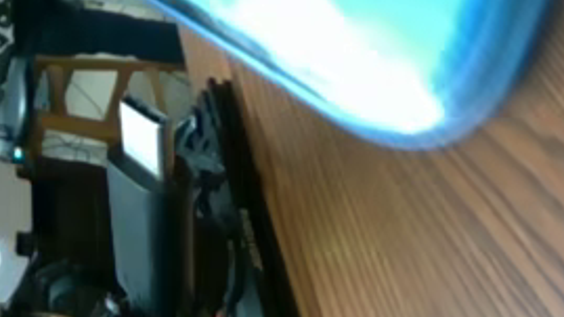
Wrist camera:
### Estimate the extra distance from the camera to the spot at pixel <244, 162> compared with the spot at pixel <424, 234>. In millimetres, please. Use a full sentence.
Seen from the camera, the spot at pixel <244, 162> lies further off than the spot at pixel <424, 234> by about 148 millimeters.

### What's the z-distance of the spot at pixel <441, 208> from the camera? In millimetres, please. Use a full sentence.
The spot at pixel <441, 208> appears at a camera distance of 343 millimeters.

### Quick one: depth of the spot at pixel <233, 309>? In millimetres, please. Use a full sentence.
The spot at pixel <233, 309> is at a depth of 444 millimeters.

